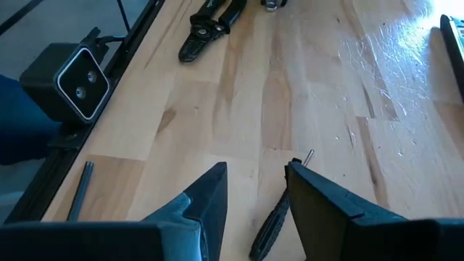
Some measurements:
Operator: Which way could the black-handled screwdriver at (272, 222) slide in the image and risk hitting the thin dark rod at (80, 190), right or left?
Robot: Left.
Operator: If the thin dark rod at (80, 190) were pushed directly toward the centre of the photo, which way would it move in the image, right or left?
Robot: Right.
